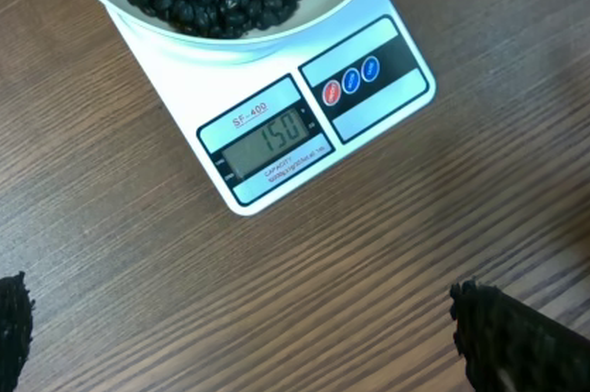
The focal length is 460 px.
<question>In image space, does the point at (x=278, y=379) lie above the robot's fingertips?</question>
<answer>no</answer>
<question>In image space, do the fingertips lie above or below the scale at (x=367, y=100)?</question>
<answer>below</answer>
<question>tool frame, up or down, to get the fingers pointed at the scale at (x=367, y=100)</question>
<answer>down</answer>
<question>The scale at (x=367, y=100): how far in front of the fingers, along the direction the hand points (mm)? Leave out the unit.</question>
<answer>196</answer>
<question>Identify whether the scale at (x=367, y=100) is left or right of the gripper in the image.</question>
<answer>right</answer>
